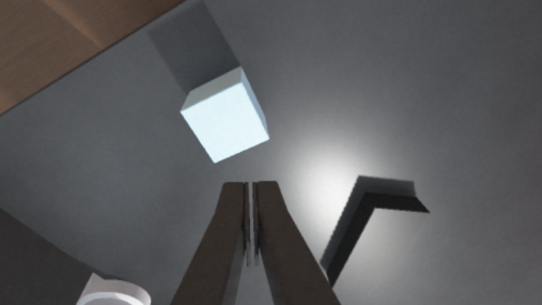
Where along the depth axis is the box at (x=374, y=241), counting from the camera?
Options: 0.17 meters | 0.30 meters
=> 0.30 meters
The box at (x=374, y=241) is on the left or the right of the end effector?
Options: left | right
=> right
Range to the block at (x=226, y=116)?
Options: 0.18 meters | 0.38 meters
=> 0.18 meters
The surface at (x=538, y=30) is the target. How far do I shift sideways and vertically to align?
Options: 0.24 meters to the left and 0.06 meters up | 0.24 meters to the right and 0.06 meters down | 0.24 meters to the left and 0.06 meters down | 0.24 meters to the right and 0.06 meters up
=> 0.24 meters to the right and 0.06 meters up
